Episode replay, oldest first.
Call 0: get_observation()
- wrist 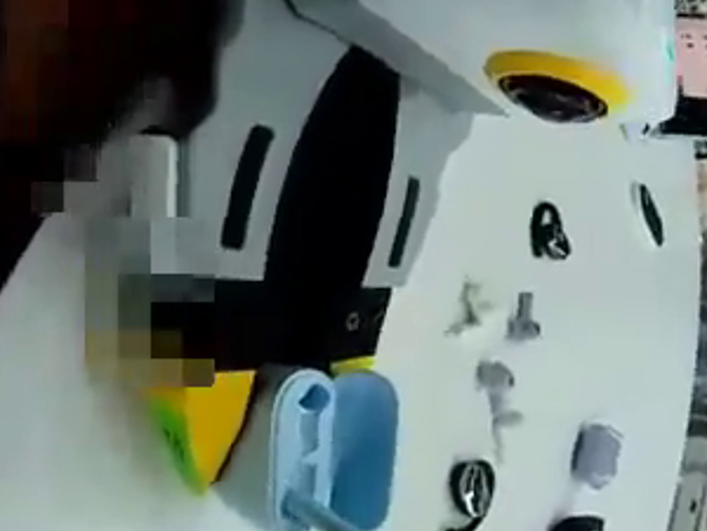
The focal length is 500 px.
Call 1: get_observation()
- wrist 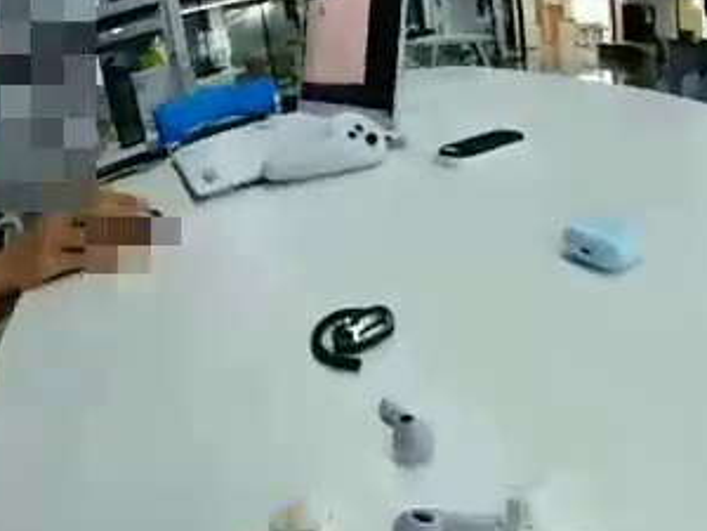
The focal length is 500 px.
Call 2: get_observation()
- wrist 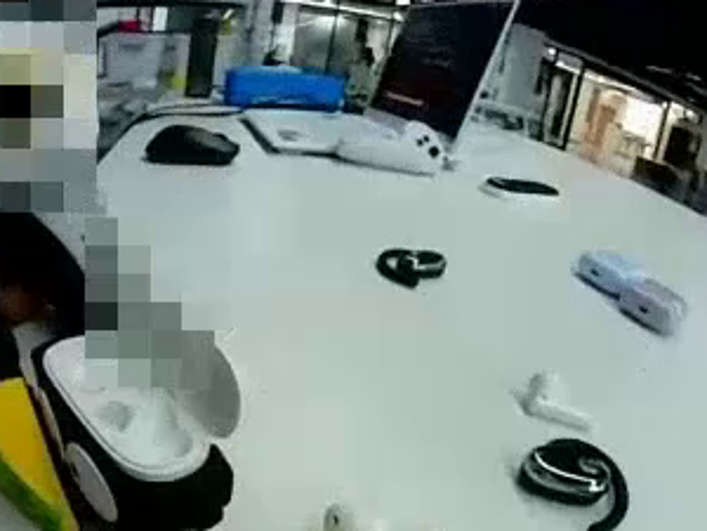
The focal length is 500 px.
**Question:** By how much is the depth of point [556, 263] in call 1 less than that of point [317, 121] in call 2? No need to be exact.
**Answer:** 49 centimetres

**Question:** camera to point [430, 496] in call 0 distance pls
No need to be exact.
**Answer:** 22 centimetres

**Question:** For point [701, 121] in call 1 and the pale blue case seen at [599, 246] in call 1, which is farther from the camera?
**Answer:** point [701, 121] in call 1

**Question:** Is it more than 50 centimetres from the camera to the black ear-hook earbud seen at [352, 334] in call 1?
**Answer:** nope

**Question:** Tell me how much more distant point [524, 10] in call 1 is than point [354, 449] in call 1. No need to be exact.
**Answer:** 487 centimetres

